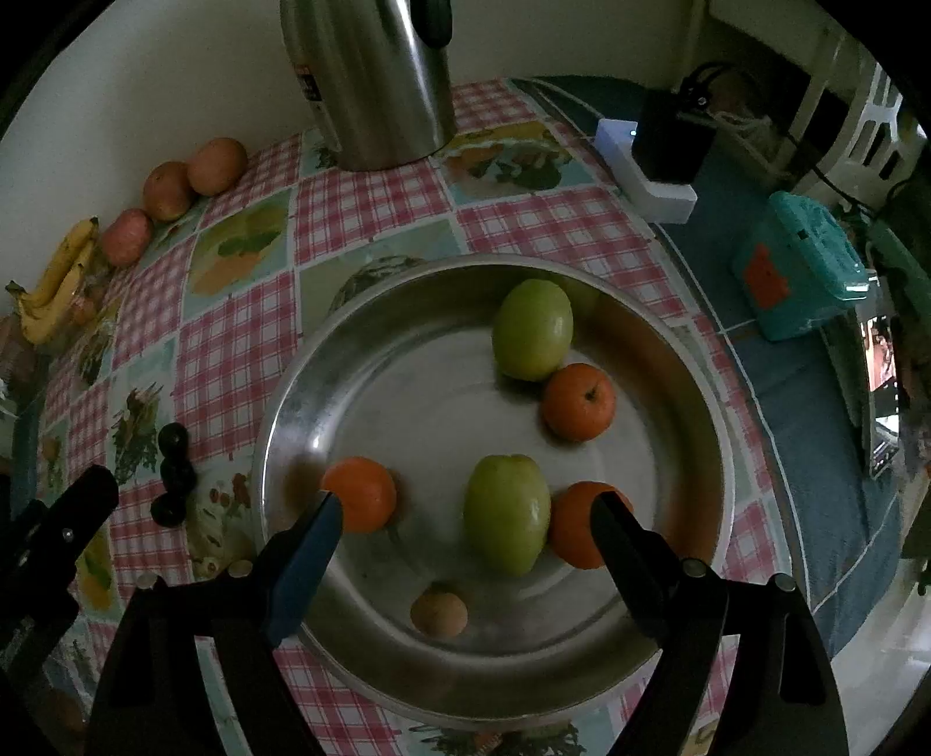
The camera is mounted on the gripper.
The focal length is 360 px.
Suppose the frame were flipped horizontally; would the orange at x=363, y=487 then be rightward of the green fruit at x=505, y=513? yes
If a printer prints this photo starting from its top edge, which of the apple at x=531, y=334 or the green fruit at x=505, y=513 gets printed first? the apple
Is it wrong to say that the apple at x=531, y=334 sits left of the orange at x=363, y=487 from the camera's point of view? yes
